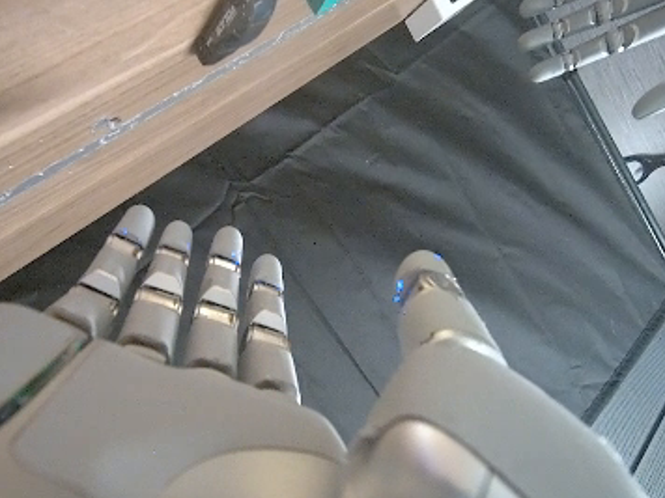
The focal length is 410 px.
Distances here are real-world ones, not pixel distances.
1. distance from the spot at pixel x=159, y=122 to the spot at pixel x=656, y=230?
Looks like 48.1 inches.
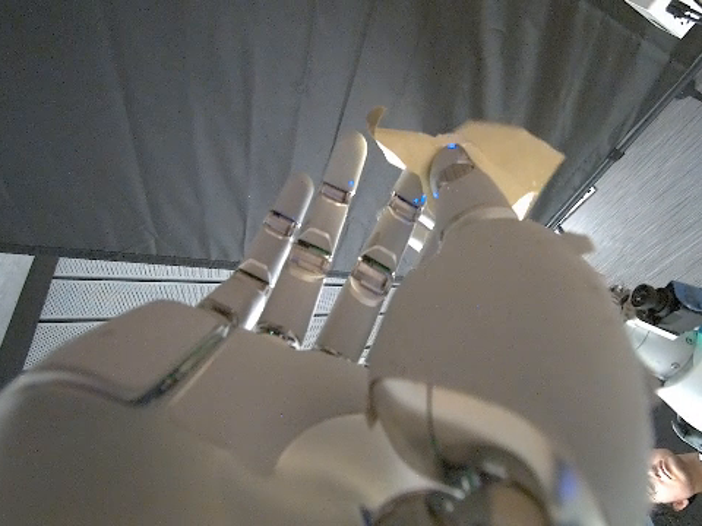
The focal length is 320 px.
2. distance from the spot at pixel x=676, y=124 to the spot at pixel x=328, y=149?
Looks like 77.1 inches.
